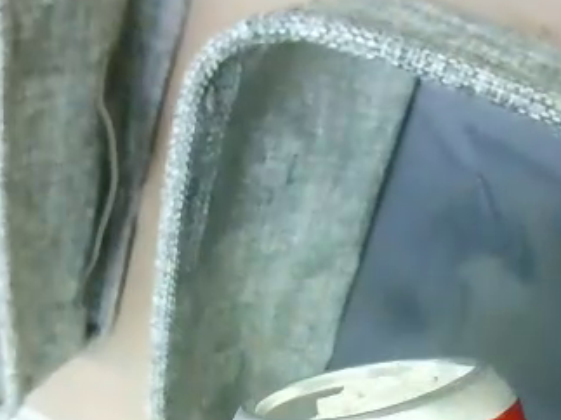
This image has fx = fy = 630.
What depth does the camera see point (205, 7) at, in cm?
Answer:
about 29.8 centimetres
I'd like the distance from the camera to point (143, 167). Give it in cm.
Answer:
about 33.8 centimetres
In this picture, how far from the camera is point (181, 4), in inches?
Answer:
about 11.9 inches
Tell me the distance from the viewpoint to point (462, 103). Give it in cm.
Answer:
about 23.9 centimetres
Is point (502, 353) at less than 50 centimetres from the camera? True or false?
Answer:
true
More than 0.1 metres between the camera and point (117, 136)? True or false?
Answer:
true
